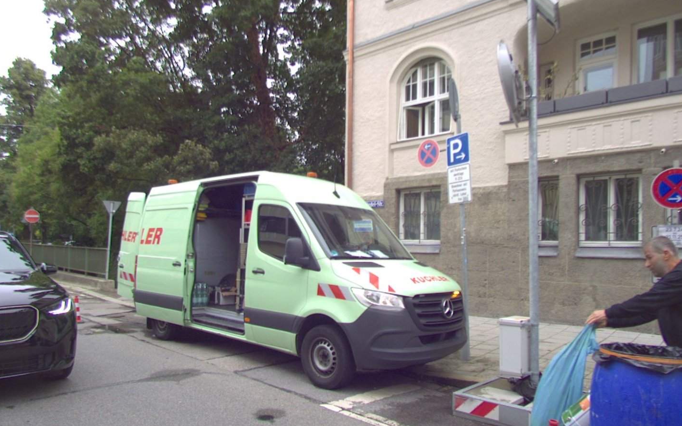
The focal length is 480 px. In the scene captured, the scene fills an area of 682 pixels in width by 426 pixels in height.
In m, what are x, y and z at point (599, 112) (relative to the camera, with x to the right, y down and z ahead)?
(4.55, -1.72, 8.93)

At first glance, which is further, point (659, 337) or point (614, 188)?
point (614, 188)

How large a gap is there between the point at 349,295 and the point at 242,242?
234 cm

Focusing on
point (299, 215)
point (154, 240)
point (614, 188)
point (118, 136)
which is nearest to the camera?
point (299, 215)

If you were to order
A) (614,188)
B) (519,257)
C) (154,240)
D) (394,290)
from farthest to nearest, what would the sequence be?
(519,257)
(614,188)
(154,240)
(394,290)

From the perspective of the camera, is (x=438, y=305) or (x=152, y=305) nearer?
(x=438, y=305)

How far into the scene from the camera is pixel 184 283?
6.92 meters

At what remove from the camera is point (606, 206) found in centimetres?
906

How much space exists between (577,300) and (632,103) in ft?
11.3

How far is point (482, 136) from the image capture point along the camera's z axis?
34.4ft

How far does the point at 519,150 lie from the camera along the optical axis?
32.3 feet

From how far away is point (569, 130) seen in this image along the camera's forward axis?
938 cm

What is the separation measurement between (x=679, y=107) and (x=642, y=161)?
0.94 meters

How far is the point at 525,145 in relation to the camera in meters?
9.79

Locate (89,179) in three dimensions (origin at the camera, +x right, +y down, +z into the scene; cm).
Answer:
(-1139, -151, 2091)

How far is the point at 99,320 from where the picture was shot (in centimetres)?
944

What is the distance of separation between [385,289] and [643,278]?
582cm

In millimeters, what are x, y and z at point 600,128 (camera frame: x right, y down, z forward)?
(4588, -1450, 8961)

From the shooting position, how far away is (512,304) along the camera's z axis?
32.0 feet

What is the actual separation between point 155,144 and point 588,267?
53.6ft

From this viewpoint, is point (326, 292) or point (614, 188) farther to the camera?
point (614, 188)

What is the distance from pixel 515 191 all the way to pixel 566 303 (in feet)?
7.51

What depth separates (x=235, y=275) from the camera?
26.2 feet
